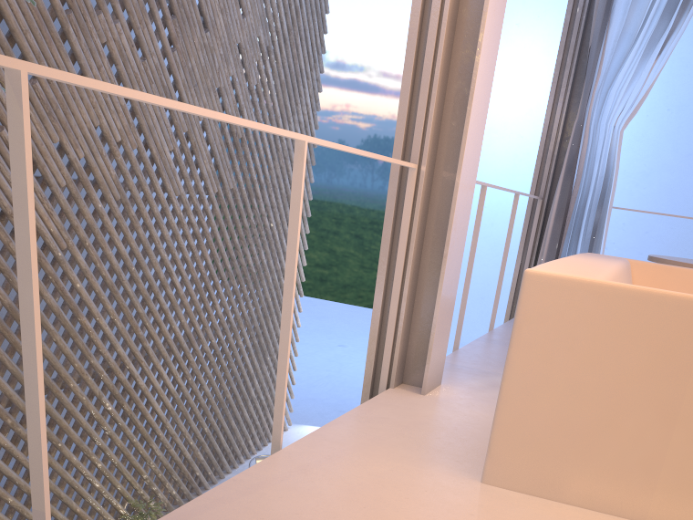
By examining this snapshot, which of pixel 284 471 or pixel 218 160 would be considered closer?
pixel 284 471

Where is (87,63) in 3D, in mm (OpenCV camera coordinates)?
(-943, -663, 3194)

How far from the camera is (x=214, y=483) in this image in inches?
182

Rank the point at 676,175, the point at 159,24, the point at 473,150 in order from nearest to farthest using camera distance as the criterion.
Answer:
the point at 473,150, the point at 159,24, the point at 676,175

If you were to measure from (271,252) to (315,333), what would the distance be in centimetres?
496

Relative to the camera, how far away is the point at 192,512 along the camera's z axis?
38.3 inches

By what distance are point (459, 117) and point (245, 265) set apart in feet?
10.2

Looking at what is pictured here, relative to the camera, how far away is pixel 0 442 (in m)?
2.70

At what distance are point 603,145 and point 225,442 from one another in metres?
2.72

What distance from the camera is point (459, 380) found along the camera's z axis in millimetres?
1988

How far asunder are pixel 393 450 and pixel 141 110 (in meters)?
2.59

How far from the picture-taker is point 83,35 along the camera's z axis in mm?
3164

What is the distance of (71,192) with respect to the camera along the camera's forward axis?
311cm

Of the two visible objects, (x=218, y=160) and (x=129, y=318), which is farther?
(x=218, y=160)

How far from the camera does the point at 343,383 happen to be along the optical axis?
771 centimetres

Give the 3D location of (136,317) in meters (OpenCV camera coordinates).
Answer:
(-1.00, 0.27, 3.72)

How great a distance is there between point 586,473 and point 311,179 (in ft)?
15.7

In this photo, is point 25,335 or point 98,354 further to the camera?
point 98,354

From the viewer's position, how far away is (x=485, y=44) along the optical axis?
175 cm

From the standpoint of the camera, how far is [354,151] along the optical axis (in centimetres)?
143

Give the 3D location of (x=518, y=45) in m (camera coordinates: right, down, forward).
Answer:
(1.94, -2.24, 9.72)

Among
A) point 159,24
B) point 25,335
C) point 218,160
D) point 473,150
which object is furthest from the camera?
point 218,160

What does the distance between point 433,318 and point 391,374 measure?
0.54ft
